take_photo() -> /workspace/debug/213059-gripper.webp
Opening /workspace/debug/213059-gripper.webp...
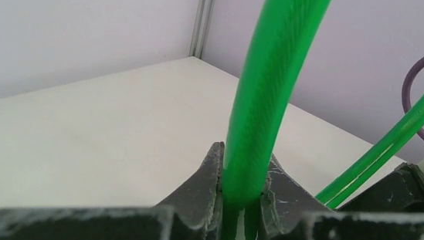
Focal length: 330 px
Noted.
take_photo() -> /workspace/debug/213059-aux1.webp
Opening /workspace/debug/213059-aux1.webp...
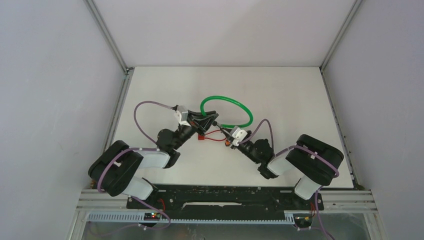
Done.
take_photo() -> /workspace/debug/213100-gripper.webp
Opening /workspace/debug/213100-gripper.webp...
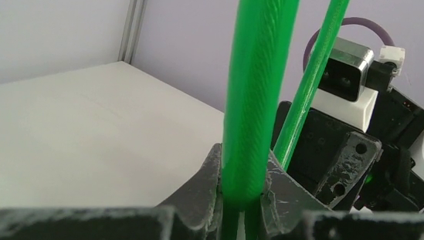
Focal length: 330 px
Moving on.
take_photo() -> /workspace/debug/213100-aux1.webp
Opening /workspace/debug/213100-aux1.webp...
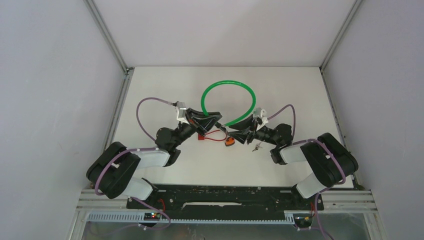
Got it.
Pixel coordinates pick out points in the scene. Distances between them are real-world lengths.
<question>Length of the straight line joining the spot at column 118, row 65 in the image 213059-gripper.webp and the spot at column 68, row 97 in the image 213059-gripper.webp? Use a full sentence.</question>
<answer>A straight line from the spot at column 118, row 65 in the image 213059-gripper.webp to the spot at column 68, row 97 in the image 213059-gripper.webp would be 6.7 inches long.</answer>
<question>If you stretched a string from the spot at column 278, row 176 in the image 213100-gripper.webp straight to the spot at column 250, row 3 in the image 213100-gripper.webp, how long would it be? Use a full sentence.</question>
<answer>Measured point to point, the spot at column 278, row 176 in the image 213100-gripper.webp and the spot at column 250, row 3 in the image 213100-gripper.webp are 2.2 inches apart.</answer>
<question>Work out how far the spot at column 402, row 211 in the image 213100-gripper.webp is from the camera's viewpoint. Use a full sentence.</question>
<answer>The camera sees the spot at column 402, row 211 in the image 213100-gripper.webp at a depth of 12.1 inches.</answer>
